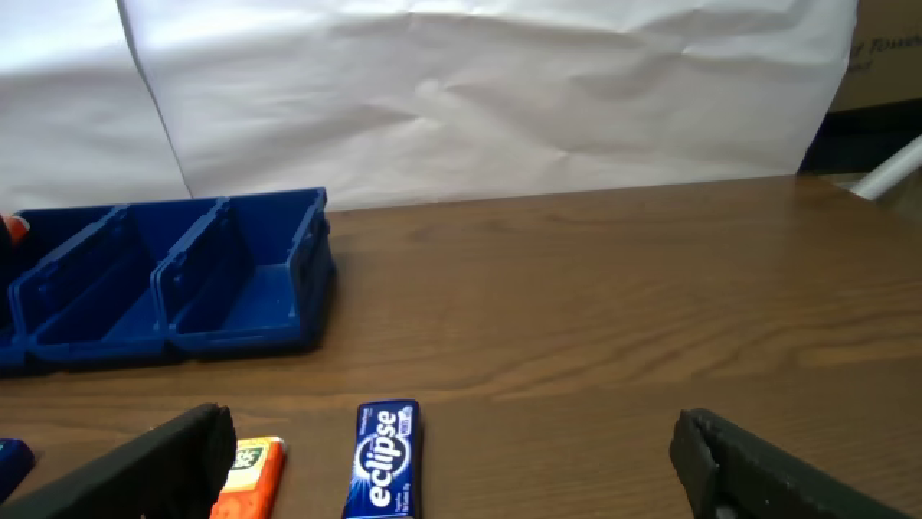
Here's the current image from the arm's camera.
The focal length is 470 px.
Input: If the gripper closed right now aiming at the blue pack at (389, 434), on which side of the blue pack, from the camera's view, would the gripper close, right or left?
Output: right
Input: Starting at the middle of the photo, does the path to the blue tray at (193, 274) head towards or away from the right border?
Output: away from
